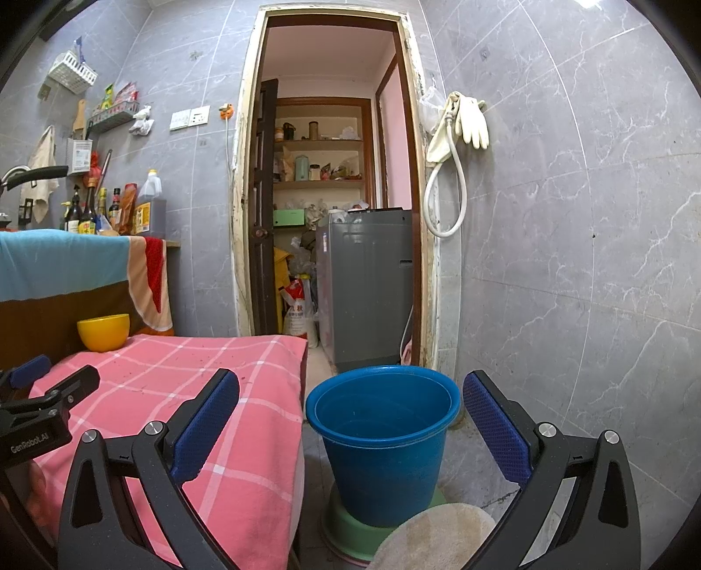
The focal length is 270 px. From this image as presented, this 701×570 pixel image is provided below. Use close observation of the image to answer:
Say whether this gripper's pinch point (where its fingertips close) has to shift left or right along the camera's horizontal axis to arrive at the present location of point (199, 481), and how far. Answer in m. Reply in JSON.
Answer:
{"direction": "left", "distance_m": 0.124}

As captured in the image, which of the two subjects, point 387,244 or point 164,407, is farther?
point 387,244

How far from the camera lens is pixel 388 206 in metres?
1.86

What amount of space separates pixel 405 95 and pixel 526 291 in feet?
3.04

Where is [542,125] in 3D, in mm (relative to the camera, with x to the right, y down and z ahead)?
(478, -409, 433)

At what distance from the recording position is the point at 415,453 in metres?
0.31

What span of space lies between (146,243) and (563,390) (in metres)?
1.10

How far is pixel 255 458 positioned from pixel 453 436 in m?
0.84

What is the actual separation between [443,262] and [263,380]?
0.80 m

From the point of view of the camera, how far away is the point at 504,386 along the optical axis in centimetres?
68.3

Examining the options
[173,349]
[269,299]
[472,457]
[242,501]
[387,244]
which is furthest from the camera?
[269,299]

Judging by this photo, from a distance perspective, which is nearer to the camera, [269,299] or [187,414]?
[187,414]

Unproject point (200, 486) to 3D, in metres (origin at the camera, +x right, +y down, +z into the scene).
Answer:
(-0.120, 0.158, 0.151)

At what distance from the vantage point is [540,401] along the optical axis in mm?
521

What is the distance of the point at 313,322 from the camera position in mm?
1774

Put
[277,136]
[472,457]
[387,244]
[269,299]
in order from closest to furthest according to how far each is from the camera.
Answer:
[472,457] < [387,244] < [269,299] < [277,136]

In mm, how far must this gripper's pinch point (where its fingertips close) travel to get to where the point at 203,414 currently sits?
73

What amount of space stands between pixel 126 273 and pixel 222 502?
602 millimetres

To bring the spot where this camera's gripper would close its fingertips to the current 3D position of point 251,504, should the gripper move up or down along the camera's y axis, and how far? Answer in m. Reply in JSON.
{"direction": "down", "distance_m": 0.132}

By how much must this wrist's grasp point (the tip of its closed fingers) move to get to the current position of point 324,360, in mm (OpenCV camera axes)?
(-141, 366, 1433)

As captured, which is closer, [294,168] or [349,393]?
[349,393]

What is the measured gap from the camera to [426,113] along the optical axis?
783 millimetres

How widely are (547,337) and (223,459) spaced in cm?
68.6

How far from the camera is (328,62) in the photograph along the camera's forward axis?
5.184ft

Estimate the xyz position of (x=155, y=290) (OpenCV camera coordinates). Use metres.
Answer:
(-0.543, -0.004, 0.621)

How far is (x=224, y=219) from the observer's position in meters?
0.81

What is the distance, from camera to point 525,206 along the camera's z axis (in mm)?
573
